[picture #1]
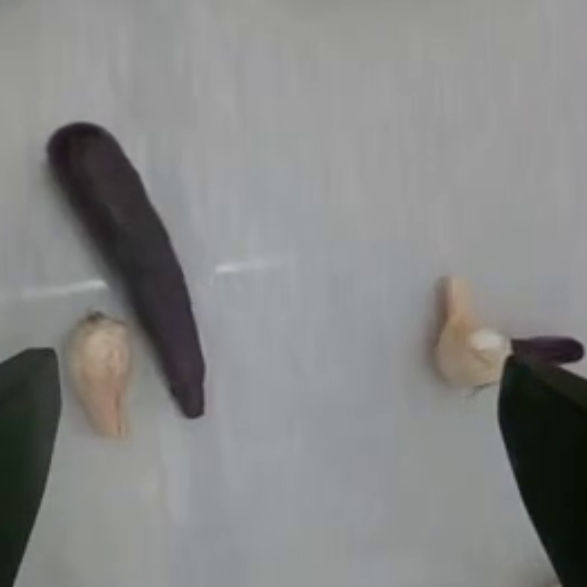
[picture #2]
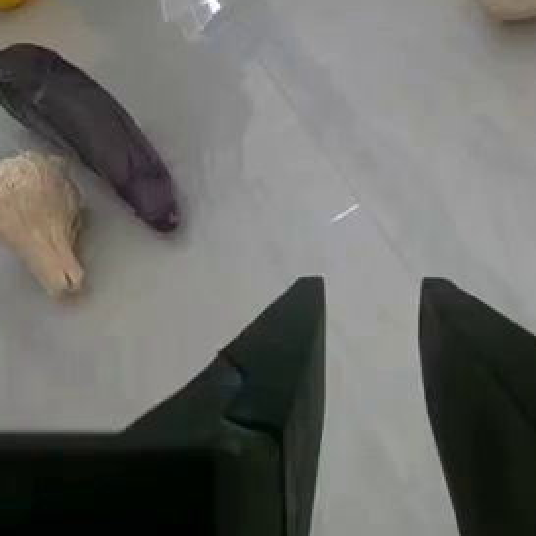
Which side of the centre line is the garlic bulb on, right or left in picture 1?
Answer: left
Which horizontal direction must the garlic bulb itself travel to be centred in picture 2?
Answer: right
